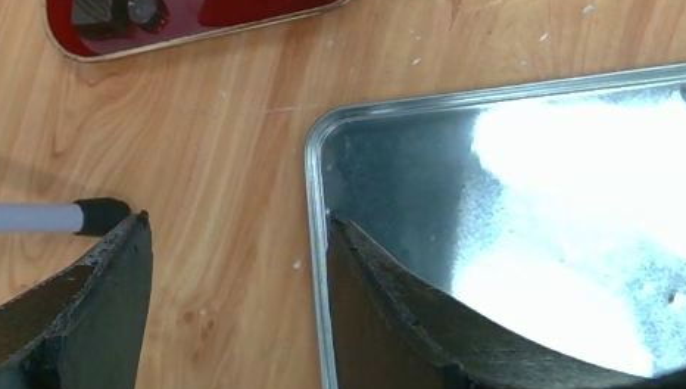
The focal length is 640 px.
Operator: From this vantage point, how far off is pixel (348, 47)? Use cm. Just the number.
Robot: 29.8
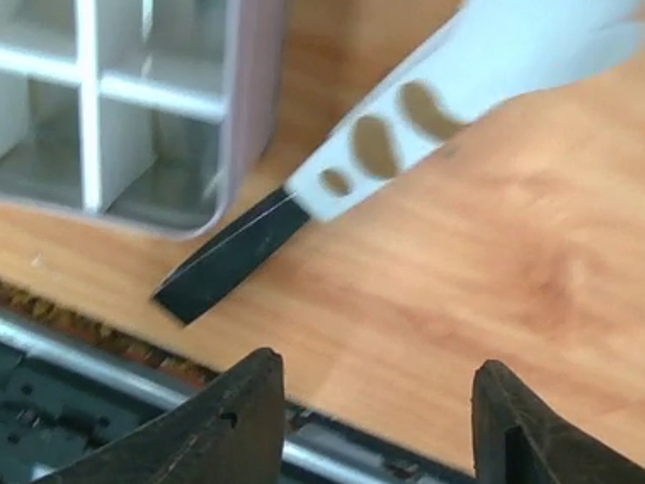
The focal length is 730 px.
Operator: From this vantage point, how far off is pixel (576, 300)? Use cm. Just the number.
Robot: 29.9
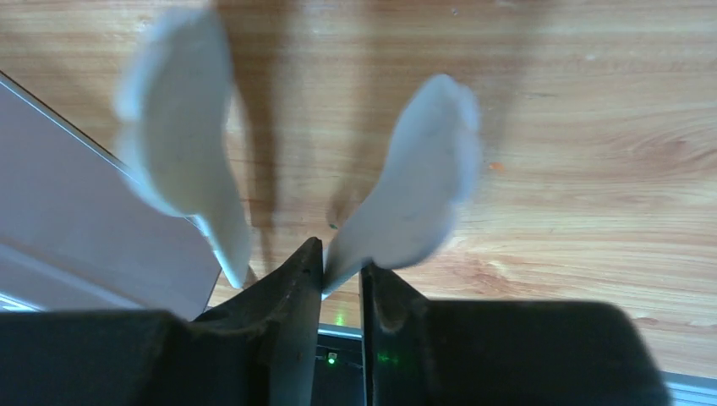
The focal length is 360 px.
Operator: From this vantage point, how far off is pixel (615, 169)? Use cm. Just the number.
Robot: 10.1
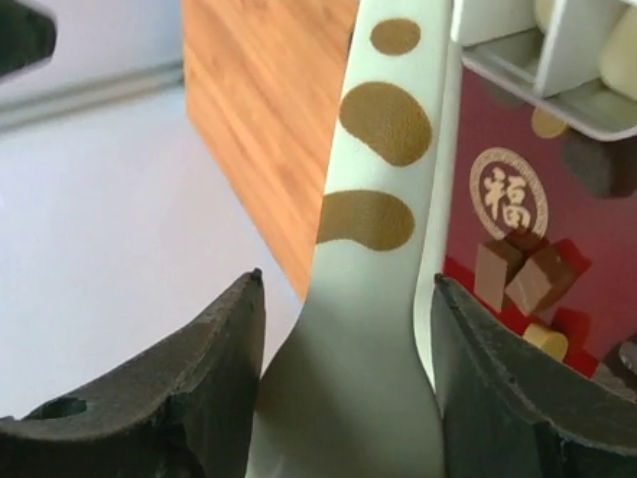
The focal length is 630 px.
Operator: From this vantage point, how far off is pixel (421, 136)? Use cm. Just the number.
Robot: 14.2
